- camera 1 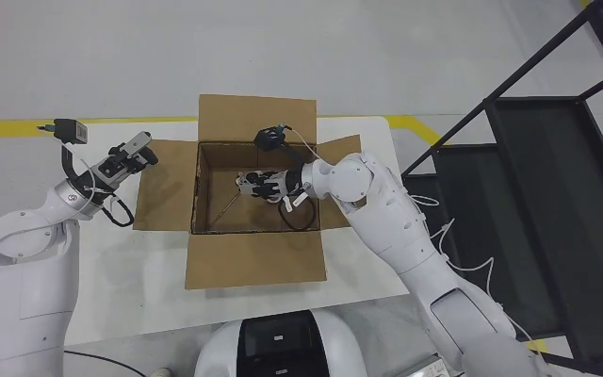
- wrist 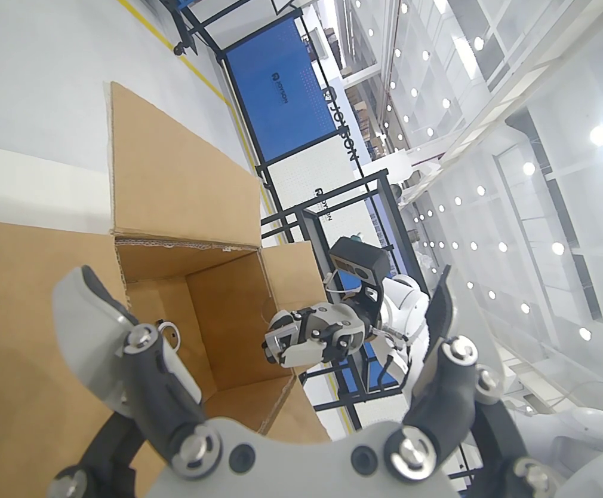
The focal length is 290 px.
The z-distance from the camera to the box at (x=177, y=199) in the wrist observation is 0.27 m.
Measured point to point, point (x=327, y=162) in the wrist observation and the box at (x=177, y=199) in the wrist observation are 3.03 m apart.
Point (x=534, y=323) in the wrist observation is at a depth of 4.93 m.
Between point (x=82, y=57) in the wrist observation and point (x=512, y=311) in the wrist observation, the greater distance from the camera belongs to point (x=512, y=311) in the wrist observation.
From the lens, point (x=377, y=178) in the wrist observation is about 1.03 m away.
